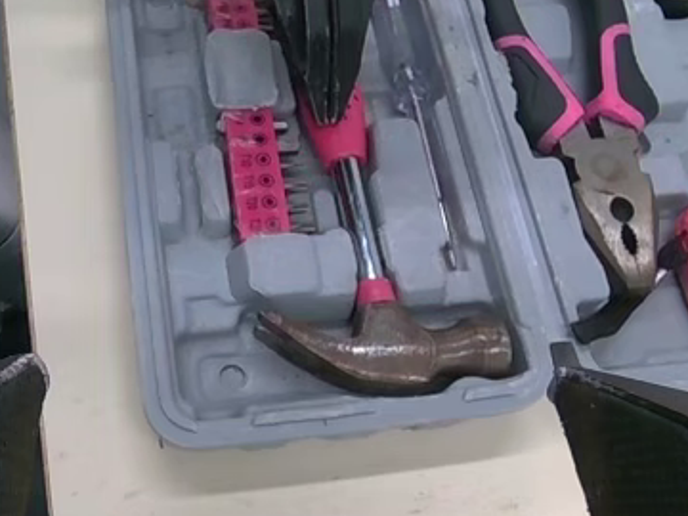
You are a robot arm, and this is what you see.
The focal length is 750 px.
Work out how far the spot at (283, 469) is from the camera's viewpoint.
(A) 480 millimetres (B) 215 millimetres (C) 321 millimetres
(B) 215 millimetres

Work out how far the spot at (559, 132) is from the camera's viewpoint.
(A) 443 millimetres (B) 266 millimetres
(B) 266 millimetres

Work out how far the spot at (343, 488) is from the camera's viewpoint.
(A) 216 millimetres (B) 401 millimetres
(A) 216 millimetres

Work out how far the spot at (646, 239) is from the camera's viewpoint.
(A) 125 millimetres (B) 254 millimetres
(B) 254 millimetres

